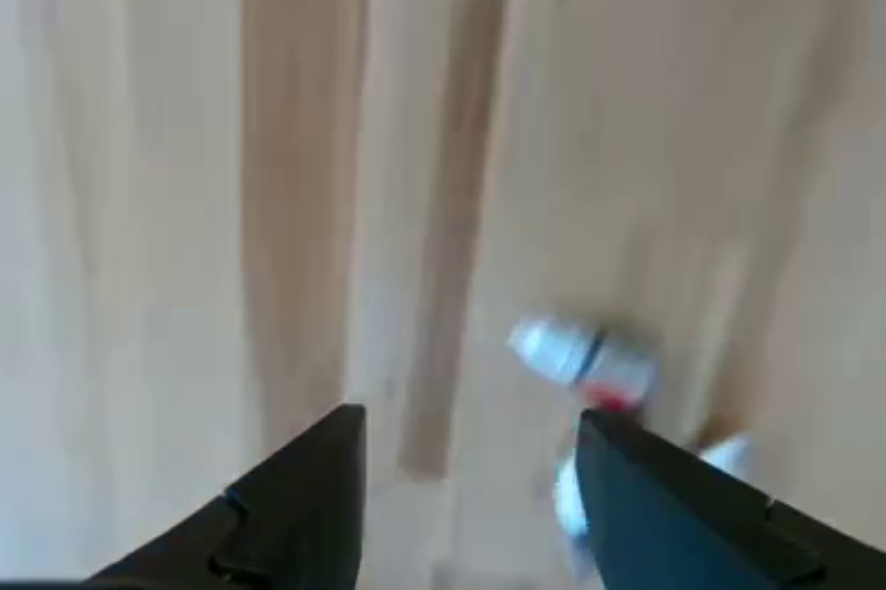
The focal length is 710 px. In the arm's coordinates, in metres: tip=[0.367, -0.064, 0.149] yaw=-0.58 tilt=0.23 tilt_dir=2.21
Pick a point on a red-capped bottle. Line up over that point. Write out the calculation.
Red-capped bottle: at (584, 356)
Spot straight below the gripper: (538, 272)
Gap right in the image ≈ 0.018 m
Gap up in the image ≈ -0.029 m
Image right, in the arm's axes = (cos(yaw), sin(yaw)) = (cos(-0.58), sin(-0.58)) = (0.836, -0.548)
Image up, in the arm's axes = (-sin(yaw), cos(yaw)) = (0.548, 0.836)
Move = gap right · image right + gap up · image up = 0.018 · (0.836, -0.548) + (-0.029) · (0.548, 0.836) = (-0.001, -0.034) m
Goal = tip + move = (0.367, -0.064) + (-0.001, -0.034) = (0.366, -0.098) m
Distance to move = √((-0.001)² + (-0.034)²) = 0.034 m
Lined up already (within 0.02 m)? 0.034 ≥ 0.02, so no
